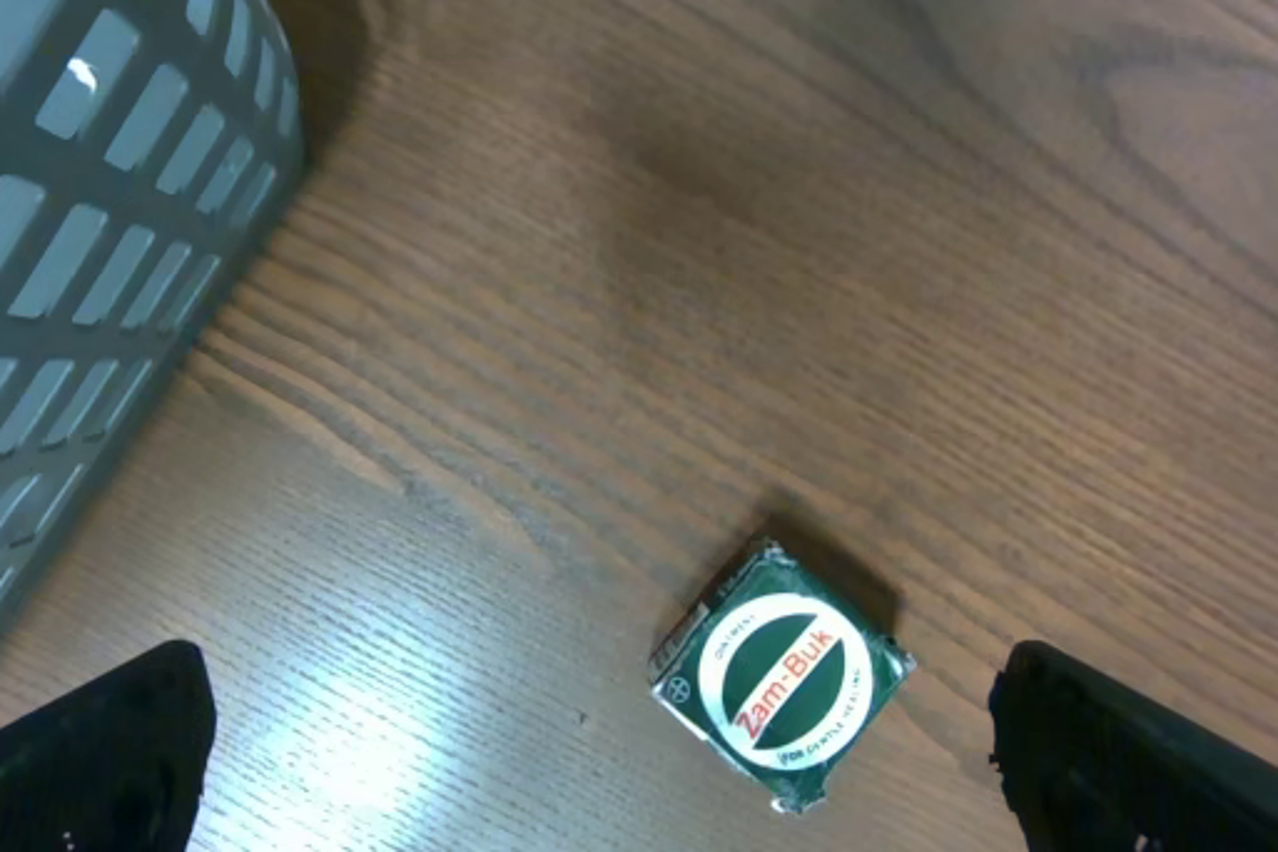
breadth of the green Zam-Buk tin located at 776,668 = 0.064m.
